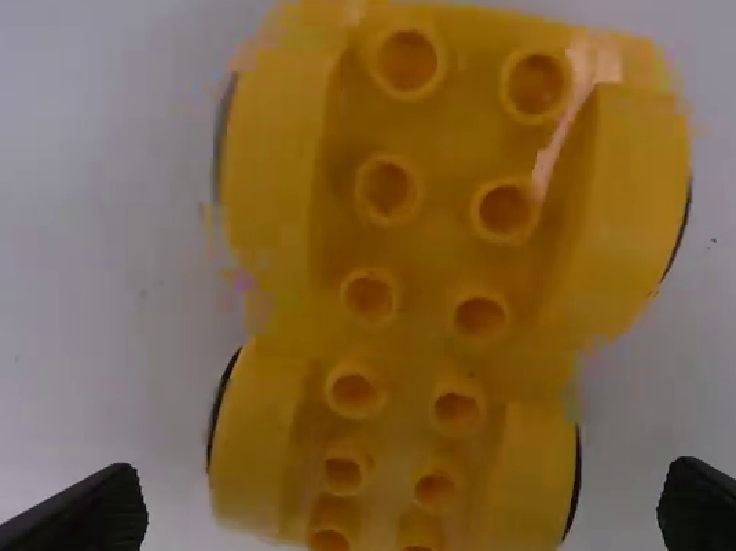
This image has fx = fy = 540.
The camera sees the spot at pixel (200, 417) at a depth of 0.12 m.
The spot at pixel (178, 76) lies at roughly 0.09 m from the camera.
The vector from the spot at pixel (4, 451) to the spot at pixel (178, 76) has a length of 0.10 m.
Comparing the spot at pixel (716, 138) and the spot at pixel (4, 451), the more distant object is the spot at pixel (4, 451).
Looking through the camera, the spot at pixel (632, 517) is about 0.11 m away.
